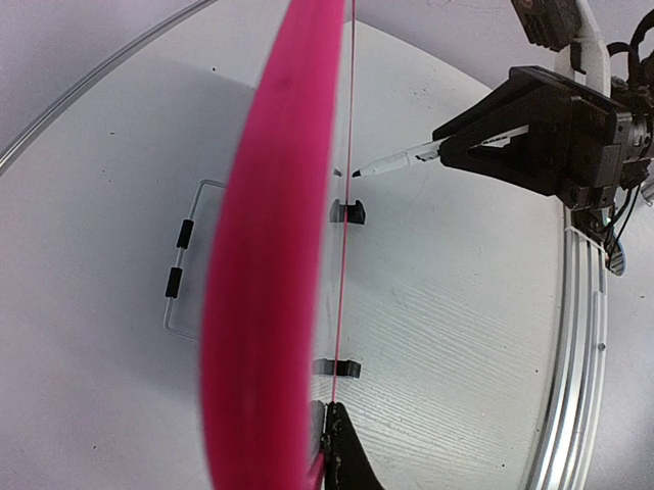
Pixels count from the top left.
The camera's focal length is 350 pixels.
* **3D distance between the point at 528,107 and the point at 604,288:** 418 mm
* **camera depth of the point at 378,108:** 456 mm
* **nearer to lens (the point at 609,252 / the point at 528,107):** the point at 528,107
